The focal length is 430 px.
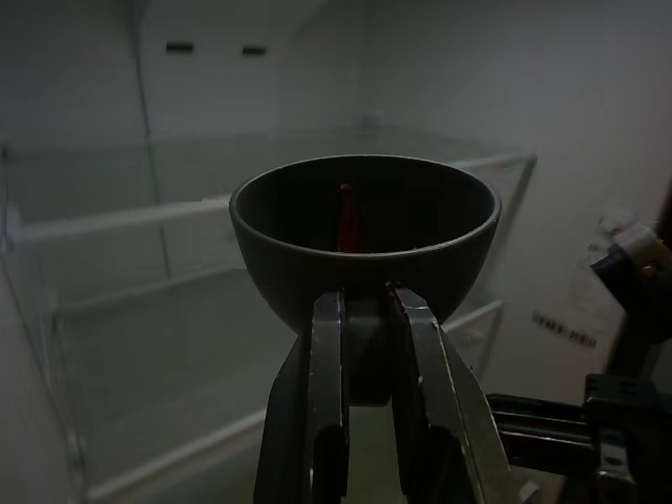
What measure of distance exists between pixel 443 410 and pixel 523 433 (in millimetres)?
158

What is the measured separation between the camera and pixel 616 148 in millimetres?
365

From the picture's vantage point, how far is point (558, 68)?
1.275 feet

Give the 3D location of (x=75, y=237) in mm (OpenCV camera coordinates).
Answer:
(-126, -5, 203)

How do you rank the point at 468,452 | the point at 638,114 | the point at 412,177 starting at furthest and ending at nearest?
the point at 638,114 → the point at 412,177 → the point at 468,452

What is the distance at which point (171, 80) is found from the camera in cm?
44.7

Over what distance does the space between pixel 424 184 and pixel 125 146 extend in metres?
0.38

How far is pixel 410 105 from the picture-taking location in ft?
1.75

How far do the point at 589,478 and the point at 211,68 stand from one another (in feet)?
1.57

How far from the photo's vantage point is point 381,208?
18.0 centimetres

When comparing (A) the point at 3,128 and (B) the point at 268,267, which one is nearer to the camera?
(B) the point at 268,267

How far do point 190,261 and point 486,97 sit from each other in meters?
0.39

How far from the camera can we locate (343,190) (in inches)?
6.93

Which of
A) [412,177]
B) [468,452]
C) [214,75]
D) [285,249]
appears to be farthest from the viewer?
[214,75]

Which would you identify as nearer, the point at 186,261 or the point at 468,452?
the point at 468,452

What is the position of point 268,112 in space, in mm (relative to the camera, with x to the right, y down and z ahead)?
(-86, -168, 523)

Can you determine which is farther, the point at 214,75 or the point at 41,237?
the point at 214,75

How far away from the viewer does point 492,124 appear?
451mm

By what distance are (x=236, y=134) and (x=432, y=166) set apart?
1.295ft

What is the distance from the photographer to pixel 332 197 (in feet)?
0.59

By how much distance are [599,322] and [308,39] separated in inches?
17.71

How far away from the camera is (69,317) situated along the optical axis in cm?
45.0

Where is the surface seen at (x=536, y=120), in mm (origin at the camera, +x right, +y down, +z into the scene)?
(193, -126, 414)
